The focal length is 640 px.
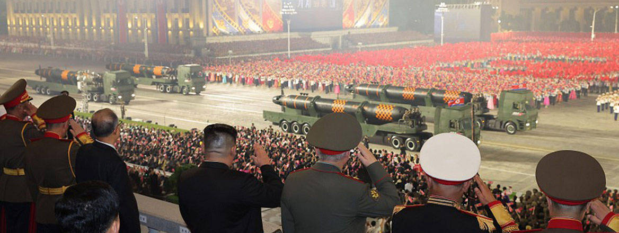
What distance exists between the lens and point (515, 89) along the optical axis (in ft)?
89.1

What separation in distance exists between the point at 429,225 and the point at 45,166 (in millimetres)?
4119

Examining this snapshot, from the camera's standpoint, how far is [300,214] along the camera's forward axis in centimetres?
475

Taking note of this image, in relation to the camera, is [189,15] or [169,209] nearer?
[169,209]

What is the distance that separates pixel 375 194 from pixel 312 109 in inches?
899

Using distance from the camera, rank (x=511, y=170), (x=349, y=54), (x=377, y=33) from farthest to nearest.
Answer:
(x=377, y=33)
(x=349, y=54)
(x=511, y=170)

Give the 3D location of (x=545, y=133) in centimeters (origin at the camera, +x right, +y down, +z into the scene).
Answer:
(968, 71, 2638)

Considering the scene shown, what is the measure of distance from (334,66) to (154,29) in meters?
15.3

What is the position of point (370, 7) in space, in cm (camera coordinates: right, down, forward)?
(686, -1226, 7206)

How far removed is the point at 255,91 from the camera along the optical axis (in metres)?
39.5

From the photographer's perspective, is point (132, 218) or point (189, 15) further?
point (189, 15)

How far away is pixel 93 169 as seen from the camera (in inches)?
229

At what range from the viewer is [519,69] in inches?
1779

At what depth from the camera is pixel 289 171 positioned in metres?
15.1

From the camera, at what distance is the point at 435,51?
54812 millimetres

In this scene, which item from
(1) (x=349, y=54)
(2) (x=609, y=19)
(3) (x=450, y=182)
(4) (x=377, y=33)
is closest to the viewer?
(3) (x=450, y=182)

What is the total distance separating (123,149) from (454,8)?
167ft

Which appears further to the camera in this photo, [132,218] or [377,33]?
[377,33]

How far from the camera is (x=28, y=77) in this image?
41.8 meters

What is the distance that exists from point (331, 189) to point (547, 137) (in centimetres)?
2300

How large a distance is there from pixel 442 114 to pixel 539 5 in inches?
1366

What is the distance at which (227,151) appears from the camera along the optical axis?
16.6 feet

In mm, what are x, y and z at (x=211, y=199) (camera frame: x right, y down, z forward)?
(-760, 645, 5000)
